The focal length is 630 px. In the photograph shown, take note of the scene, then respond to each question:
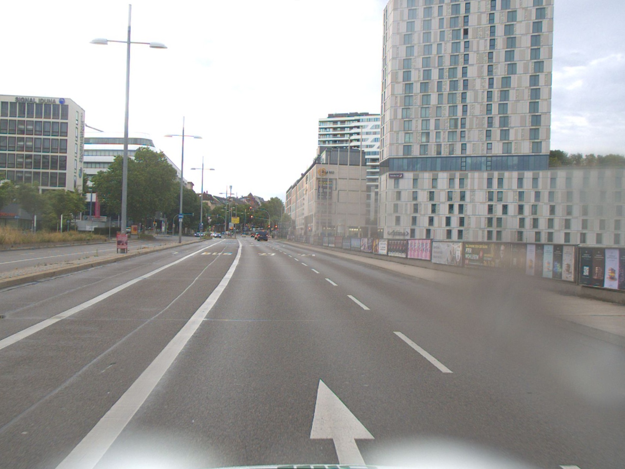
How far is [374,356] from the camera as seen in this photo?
8.01 metres

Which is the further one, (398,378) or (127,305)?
(127,305)

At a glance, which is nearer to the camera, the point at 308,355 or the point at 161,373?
the point at 161,373

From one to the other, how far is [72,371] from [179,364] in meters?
1.18

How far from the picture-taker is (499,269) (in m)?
20.8

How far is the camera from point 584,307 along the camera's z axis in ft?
41.1

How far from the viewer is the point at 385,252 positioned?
1423 inches

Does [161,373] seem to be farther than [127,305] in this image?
No

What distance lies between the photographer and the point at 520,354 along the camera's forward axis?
27.1 ft

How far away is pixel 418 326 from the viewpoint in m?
10.7

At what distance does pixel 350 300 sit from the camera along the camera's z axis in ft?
48.8

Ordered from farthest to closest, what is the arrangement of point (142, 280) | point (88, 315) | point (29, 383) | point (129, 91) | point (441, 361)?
1. point (129, 91)
2. point (142, 280)
3. point (88, 315)
4. point (441, 361)
5. point (29, 383)

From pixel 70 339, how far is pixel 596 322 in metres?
8.27

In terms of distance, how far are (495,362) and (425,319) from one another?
3729 millimetres

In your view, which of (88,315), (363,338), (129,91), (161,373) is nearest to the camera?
(161,373)

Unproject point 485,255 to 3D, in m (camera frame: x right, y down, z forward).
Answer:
(5.83, 0.68, 21.43)

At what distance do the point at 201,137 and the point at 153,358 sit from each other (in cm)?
7028

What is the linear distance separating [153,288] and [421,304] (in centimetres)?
737

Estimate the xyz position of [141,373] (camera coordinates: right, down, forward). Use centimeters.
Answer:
(-186, 144, 682)

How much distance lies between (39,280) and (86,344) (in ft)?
37.3

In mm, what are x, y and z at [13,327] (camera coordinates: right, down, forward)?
(-4802, 1418, 10005)

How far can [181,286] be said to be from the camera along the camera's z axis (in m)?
17.5

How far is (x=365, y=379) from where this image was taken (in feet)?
22.1
